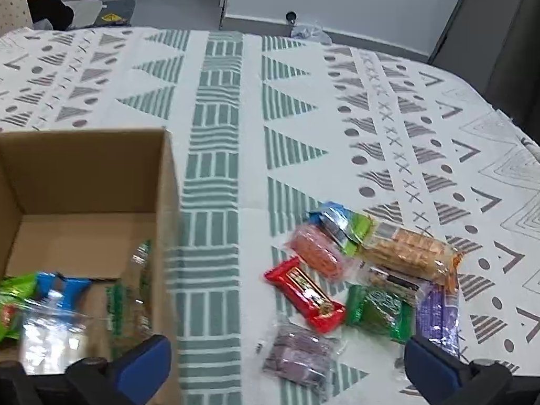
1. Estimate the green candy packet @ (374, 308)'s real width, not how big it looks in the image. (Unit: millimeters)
36 mm
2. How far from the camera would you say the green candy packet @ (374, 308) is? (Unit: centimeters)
30.0 cm
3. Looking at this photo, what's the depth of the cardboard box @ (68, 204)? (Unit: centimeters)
30.8 cm
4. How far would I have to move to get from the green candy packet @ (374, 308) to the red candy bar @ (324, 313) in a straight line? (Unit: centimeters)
4.1 cm
